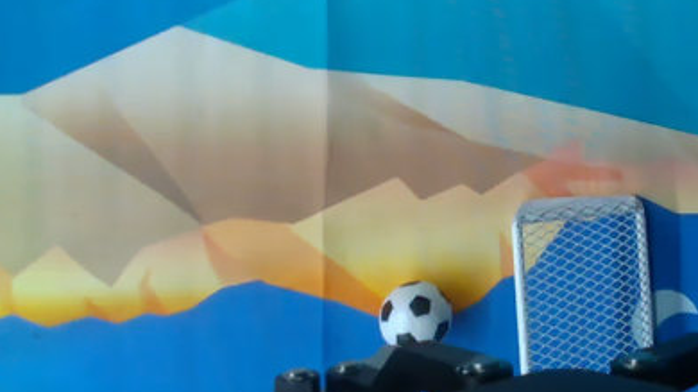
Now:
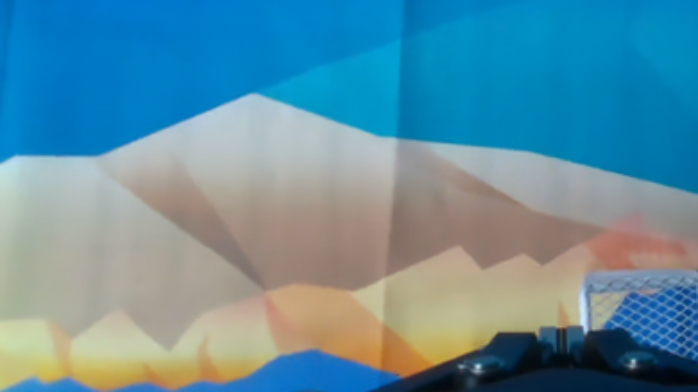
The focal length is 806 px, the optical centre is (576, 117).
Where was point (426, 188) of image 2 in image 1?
[361, 120]
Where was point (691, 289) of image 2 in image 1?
[626, 215]
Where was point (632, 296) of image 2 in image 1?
[566, 225]
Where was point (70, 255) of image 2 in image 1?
[4, 194]
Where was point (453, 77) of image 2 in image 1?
[384, 6]
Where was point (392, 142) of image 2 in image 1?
[323, 74]
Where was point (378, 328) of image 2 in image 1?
[319, 259]
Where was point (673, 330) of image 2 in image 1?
[608, 256]
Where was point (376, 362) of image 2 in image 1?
[319, 291]
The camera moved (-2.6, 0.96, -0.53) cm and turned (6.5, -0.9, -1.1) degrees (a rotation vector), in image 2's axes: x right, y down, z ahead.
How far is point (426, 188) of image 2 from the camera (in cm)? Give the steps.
Match in image 1: (361, 120)
Lens distortion: small
With the camera's turn undone = (361, 120) rotated by (-6.5, 0.9, 1.1) degrees = (372, 208)
Disparity in x = 372 − 426 = -54 px
Pixels from centre = 372 − 576 = -204 px
Depth = (focal length × move right − pixels from centre × move ahead) ÷ disparity = (806 × (-2.6) − (-204) × (-0.53)) ÷ (-54) = (-2095.6 − 108.12) ÷ (-54) = -2203.72 ÷ (-54) = 40.8 cm
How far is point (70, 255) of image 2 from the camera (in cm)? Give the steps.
Match in image 1: (4, 194)
Lens distortion: small
With the camera's turn undone = (4, 194) rotated by (-6.5, 0.9, 1.1) degrees = (11, 275)
Disparity in x = 11 − 70 = -59 px
Pixels from centre = 11 − 576 = -565 px
Depth = (focal length × move right − pixels from centre × move ahead) ÷ disparity = (806 × (-2.6) − (-565) × (-0.53)) ÷ (-59) = (-2095.6 − 299.45) ÷ (-59) = -2395.05 ÷ (-59) = 40.6 cm
